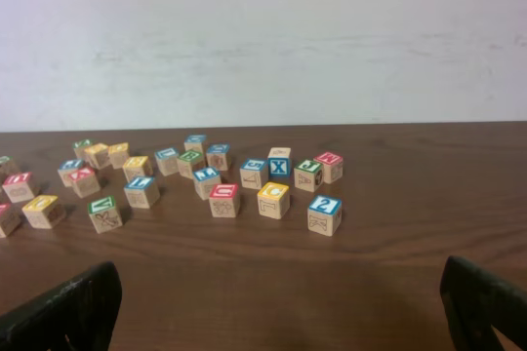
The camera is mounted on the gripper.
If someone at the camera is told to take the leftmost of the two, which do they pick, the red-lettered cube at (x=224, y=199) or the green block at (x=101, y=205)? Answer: The green block.
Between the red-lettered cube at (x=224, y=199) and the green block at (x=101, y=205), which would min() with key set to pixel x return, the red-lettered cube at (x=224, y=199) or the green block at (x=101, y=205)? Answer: The green block.
